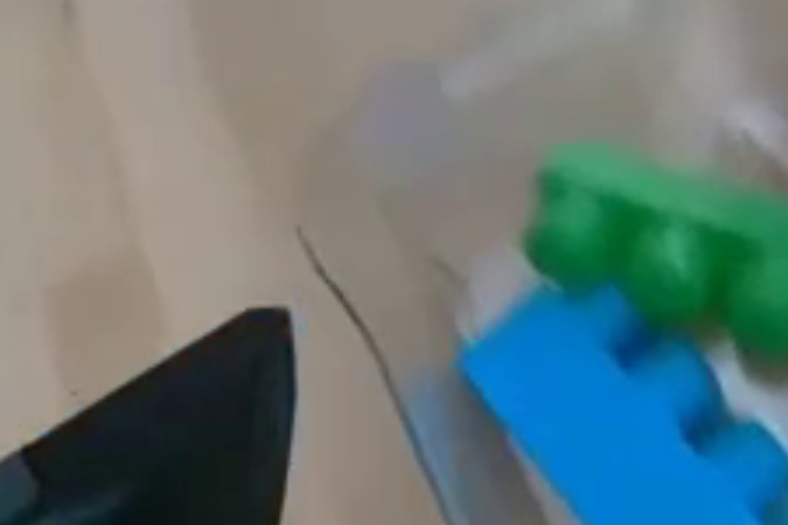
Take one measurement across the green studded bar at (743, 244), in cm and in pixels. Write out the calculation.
Real span ≈ 4.7 cm
Endpoints: (718, 336), (758, 191)
Apparent span = √((758 - 718)² + (336 - 191)²) = 150 px
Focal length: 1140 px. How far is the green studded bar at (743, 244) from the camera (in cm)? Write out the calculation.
Distance = focal length × real span / apparent span = 1140 × 4.7 / 150 = 35.7 cm
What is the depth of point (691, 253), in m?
0.336
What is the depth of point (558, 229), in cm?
34.7
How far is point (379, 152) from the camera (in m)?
0.433
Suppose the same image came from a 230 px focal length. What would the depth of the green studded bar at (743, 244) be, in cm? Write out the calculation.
Distance = focal length × real span / apparent span = 230 × 4.7 / 150 = 7.2 cm
